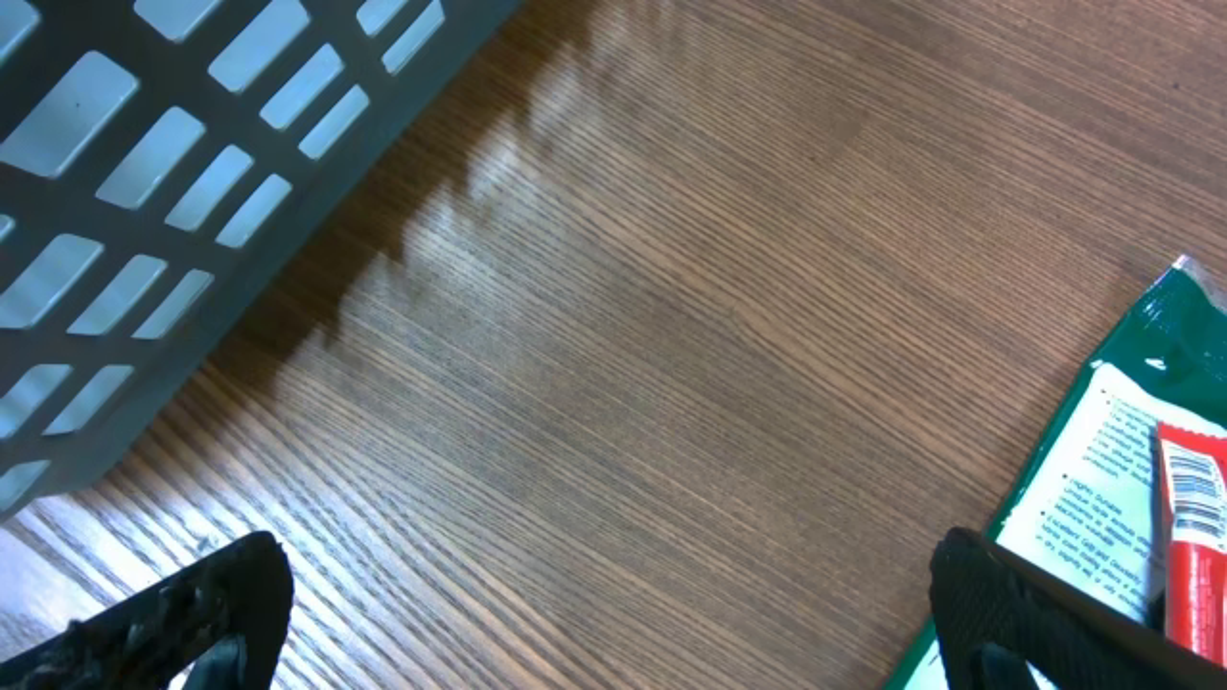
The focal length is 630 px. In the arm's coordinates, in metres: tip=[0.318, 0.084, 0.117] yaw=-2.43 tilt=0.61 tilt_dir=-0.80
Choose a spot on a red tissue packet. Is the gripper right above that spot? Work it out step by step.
Red tissue packet: pixel (1191, 451)
Spot straight below the gripper: (626, 496)
Offset right in the picture ≈ 0.189 m
Offset up in the picture ≈ 0.018 m
Picture right, in the arm's axes = (cos(yaw), sin(yaw)) = (cos(-2.43), sin(-2.43)) = (-0.757, -0.653)
Picture up, in the arm's axes = (-sin(yaw), cos(yaw)) = (0.653, -0.757)
Move = offset right * picture right + offset up * picture up = 0.189 * (-0.757, -0.653) + 0.018 * (0.653, -0.757) = (-0.131, -0.137) m
New position = tip + move = (0.318, 0.084) + (-0.131, -0.137) = (0.187, -0.053) m
Length of the move = sqrt((-0.131)^2 + (-0.137)^2) = 0.190 m
Lined up (within 0.02 m)? 0.190 >= 0.02, so no
